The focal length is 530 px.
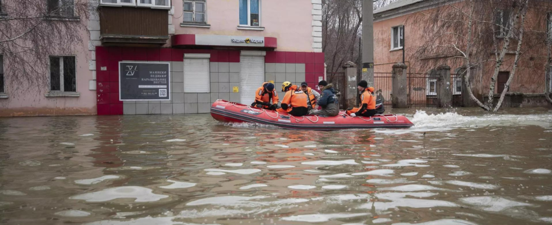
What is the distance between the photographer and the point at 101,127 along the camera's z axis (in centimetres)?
1315

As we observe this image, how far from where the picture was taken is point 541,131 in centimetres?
1166

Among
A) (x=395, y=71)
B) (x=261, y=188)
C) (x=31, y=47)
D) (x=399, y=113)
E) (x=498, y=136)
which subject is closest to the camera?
(x=261, y=188)

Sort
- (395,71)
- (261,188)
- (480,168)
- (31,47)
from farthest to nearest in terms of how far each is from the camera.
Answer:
(395,71) → (31,47) → (480,168) → (261,188)

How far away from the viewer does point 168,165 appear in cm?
668

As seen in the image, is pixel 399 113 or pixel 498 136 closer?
pixel 498 136

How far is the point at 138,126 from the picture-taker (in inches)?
542

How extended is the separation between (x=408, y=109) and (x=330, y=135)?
41.9 ft

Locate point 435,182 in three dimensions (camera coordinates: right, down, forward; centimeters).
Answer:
(169, 74, 555)

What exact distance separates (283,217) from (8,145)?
6.72 m

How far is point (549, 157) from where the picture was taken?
7508mm

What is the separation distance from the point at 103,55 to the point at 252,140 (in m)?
11.8

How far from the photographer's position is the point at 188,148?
8594 millimetres

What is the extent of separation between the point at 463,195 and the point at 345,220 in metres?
1.50

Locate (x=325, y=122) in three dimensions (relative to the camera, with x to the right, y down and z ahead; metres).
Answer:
(1.24, 0.26, 13.19)

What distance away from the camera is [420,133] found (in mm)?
11844

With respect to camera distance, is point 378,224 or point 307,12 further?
point 307,12

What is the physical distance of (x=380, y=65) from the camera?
33406 millimetres

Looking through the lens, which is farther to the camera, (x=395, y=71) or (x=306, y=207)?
(x=395, y=71)

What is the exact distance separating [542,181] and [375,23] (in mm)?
28735

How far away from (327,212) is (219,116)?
33.2 ft

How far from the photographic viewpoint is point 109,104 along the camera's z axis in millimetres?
20016

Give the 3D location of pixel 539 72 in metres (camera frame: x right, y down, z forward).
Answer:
(11.46, -1.72, 22.83)
